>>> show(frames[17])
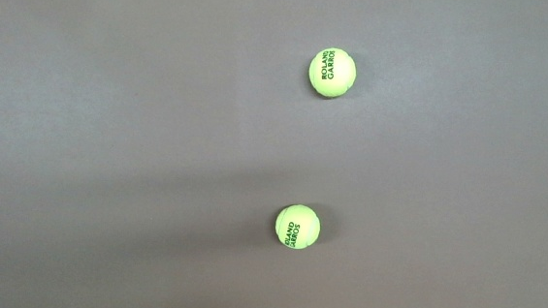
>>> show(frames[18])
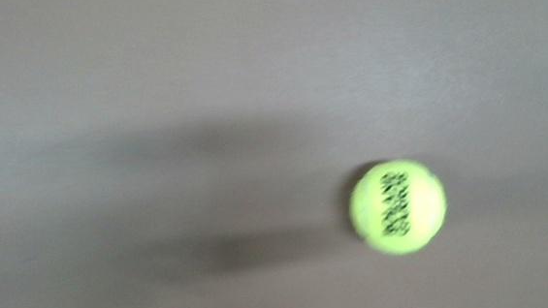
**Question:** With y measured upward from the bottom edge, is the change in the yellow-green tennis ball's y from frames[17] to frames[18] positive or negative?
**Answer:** negative

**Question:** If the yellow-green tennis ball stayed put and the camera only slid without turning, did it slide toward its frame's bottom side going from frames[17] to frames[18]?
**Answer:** no

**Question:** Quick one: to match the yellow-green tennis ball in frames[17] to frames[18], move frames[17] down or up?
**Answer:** down

